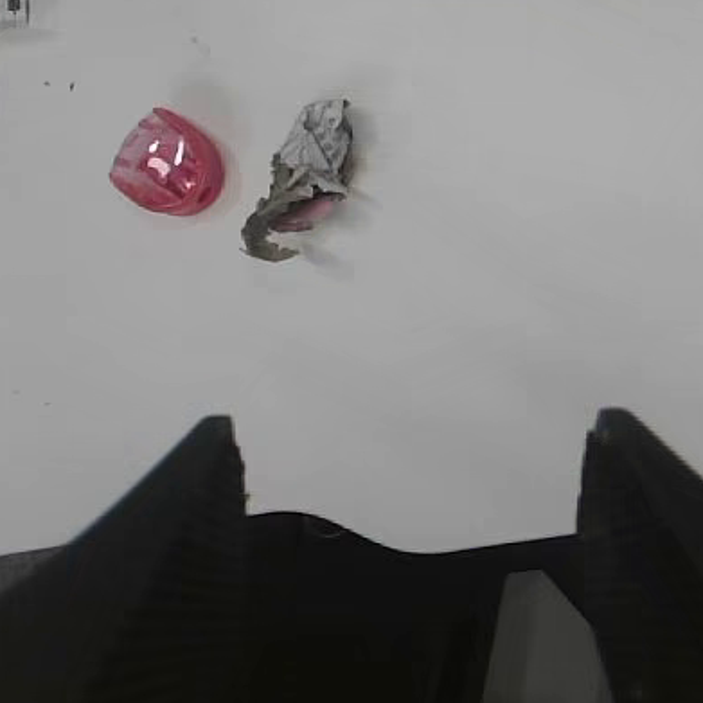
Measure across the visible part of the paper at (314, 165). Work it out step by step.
True span ~ 6.8 cm
Opposite edges: (274, 261), (342, 99)
Apparent span = sqrt((342 - 274)**2 + (261 - 99)**2) = 176 px
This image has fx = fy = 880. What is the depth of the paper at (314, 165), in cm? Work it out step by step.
Depth = focal length * true span / apparent span = 880 * 6.8 / 176 = 34.0 cm
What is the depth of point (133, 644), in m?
0.076
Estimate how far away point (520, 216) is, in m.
0.335
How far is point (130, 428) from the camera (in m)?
0.362
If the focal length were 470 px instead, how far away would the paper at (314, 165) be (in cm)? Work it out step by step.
Depth = focal length * true span / apparent span = 470 * 6.8 / 176 = 18.2 cm
